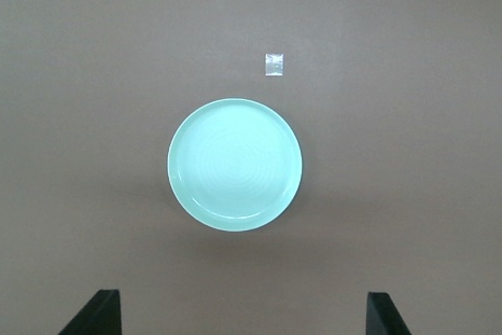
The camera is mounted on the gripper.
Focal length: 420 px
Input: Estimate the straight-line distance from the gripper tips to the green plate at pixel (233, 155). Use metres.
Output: 0.428 metres
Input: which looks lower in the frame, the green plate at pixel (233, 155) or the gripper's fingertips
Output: the gripper's fingertips
